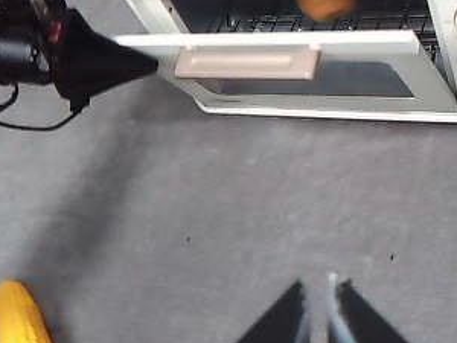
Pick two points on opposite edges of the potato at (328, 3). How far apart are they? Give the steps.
Real size ≈ 5.1 cm
Edge pixels: (300, 6), (356, 2)
Size in the image = √((356 - 300)² + (6 - 2)²) = 56 px
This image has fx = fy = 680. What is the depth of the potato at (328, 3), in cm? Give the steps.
Distance = focal length · real size / size in the image = 680 · 5.1 / 56 = 61.9 cm
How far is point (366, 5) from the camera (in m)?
0.636
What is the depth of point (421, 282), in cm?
58.5
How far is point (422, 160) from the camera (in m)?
0.663
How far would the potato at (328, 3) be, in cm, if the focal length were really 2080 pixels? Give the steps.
Distance = focal length · real size / size in the image = 2080 · 5.1 / 56 = 189.4 cm
